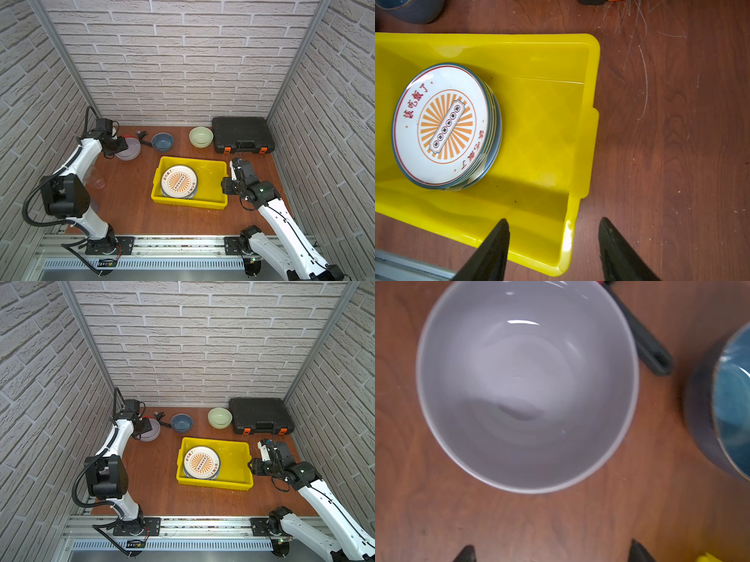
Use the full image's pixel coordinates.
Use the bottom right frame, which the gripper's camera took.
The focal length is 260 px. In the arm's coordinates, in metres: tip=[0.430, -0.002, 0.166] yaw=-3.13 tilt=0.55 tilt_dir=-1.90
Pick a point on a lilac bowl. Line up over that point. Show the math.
Lilac bowl: at (527, 373)
Spot straight below the gripper: (525, 492)
Offset right in the image ≈ 0.007 m
Offset up in the image ≈ 0.090 m
Image right, in the arm's axes = (cos(yaw), sin(yaw)) = (cos(-3.13), sin(-3.13)) = (-1.000, -0.012)
Image up, in the arm's axes = (-sin(yaw), cos(yaw)) = (0.012, -1.000)
Move = offset right × image right + offset up × image up = 0.007 × (-1.000, -0.012) + 0.090 × (0.012, -1.000) = (-0.006, -0.090) m
Target = tip + move = (0.430, -0.002) + (-0.006, -0.090) = (0.424, -0.092) m
Length of the move = √((-0.006)² + (-0.090)²) = 0.090 m
Lined up already (within 0.02 m)? 0.090 ≥ 0.02, so no
